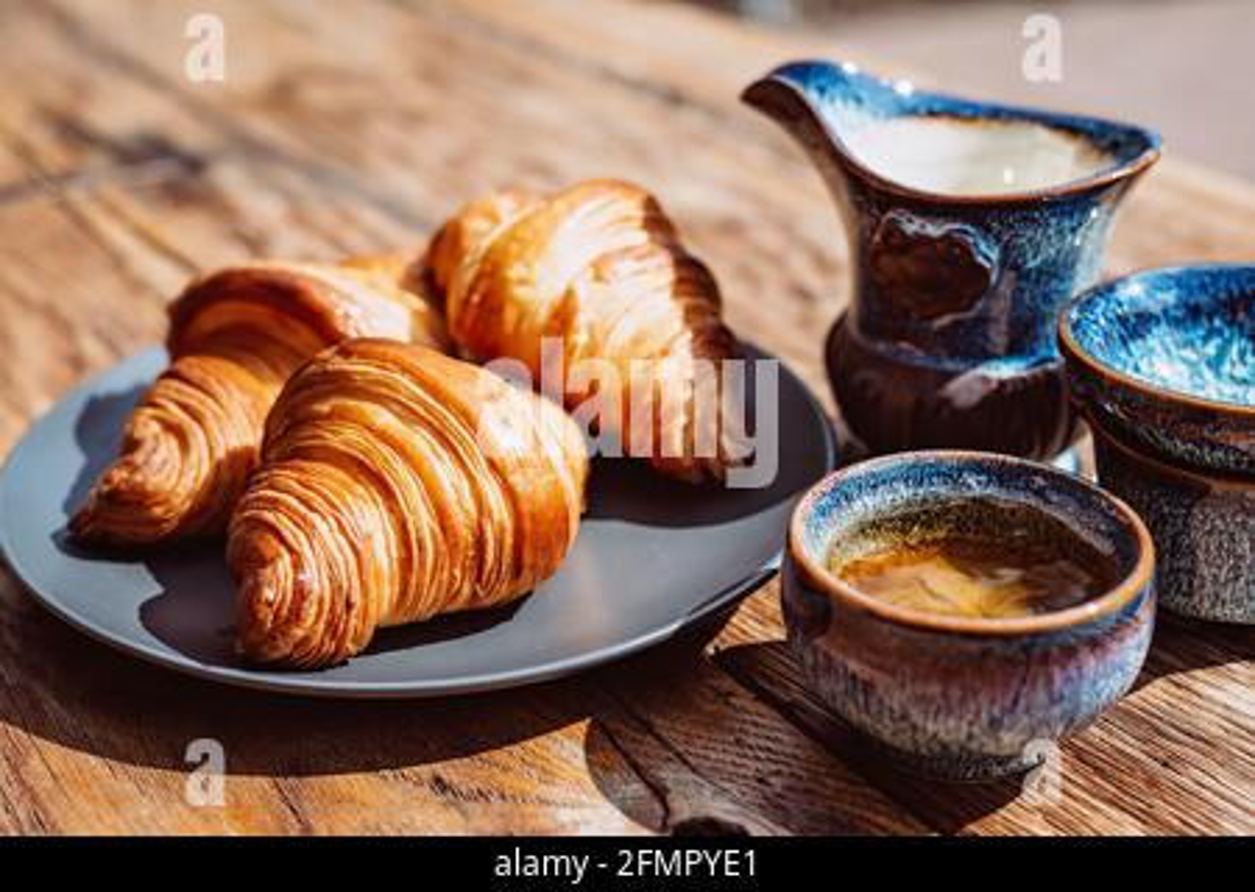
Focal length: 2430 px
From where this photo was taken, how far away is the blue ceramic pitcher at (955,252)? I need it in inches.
~24.0 in.

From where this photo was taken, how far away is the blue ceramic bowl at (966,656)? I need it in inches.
~19.9 in.

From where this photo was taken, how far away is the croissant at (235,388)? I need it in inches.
~25.0 in.

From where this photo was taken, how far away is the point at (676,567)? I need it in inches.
~23.7 in.

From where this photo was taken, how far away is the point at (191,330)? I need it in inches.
~26.3 in.

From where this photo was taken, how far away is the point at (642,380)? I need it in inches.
~24.9 in.

